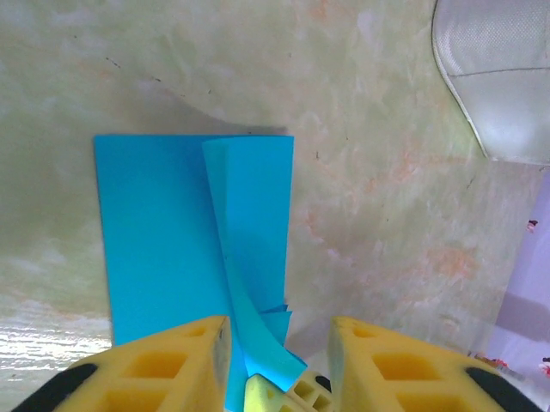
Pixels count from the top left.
Camera distance of the spot at pixel x=86, y=58?
11.6 cm
closer to camera: the spot at pixel x=126, y=28 or the spot at pixel x=192, y=299?
the spot at pixel x=126, y=28
Which sits further from the lens, the spot at pixel x=165, y=162 or the spot at pixel x=452, y=244?
the spot at pixel x=452, y=244
What distance is the spot at pixel x=54, y=259 from the camera at?
12.2 cm
What's the z-distance of the spot at pixel x=191, y=136 from the camera?
14.7 cm
